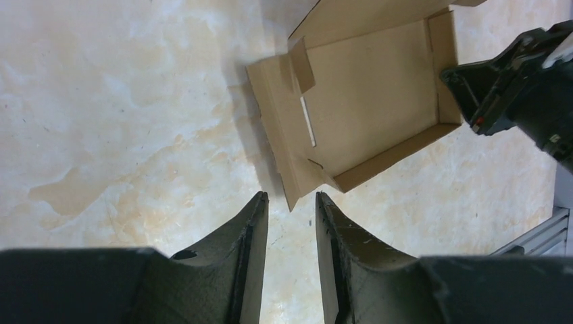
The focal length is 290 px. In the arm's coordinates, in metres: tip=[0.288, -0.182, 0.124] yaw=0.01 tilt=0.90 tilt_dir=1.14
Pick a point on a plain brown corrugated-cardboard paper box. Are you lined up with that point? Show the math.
Plain brown corrugated-cardboard paper box: at (365, 61)
Spot straight below the gripper: (227, 174)
Error right in the picture ~ 0.147 m
Error up in the picture ~ 0.113 m
Picture right, in the arm's axes = (cos(yaw), sin(yaw)) = (cos(0.01), sin(0.01)) = (1.000, 0.010)
Picture up, in the arm's axes = (-sin(yaw), cos(yaw)) = (-0.010, 1.000)
Move = error right * picture right + error up * picture up = 0.147 * (1.000, 0.010) + 0.113 * (-0.010, 1.000) = (0.146, 0.114) m
Goal = tip + move = (0.288, -0.182) + (0.146, 0.114) = (0.434, -0.068) m
Length of the move = sqrt(0.146**2 + 0.114**2) = 0.185 m
Lined up (within 0.02 m)? 0.185 >= 0.02, so no
